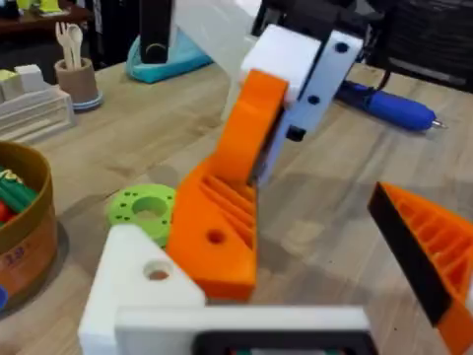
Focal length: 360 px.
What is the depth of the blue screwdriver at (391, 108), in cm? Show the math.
Actual size: about 4.4 cm
Endpoints: (387, 121), (396, 96)
Apparent size = sqrt((396 - 387)^2 + (121 - 96)^2) = 27 px
Distance from the camera = focal length * actual size / apparent size = 360 * 4.4 / 27 = 58.7 cm
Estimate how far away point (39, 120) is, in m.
0.524
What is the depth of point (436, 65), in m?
1.449
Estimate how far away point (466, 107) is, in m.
0.711
